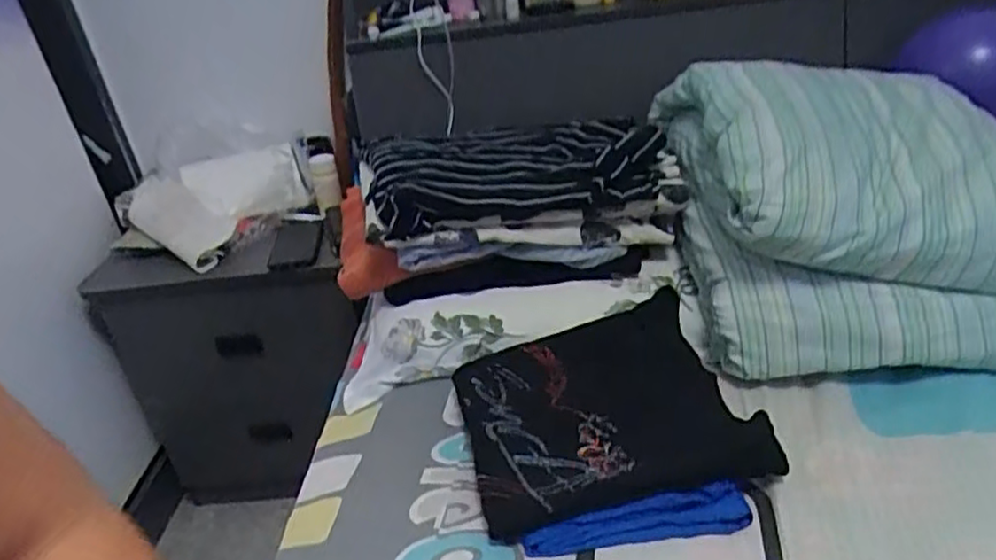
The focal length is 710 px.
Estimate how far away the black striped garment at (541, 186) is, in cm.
92.0
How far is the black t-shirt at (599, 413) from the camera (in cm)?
74.3
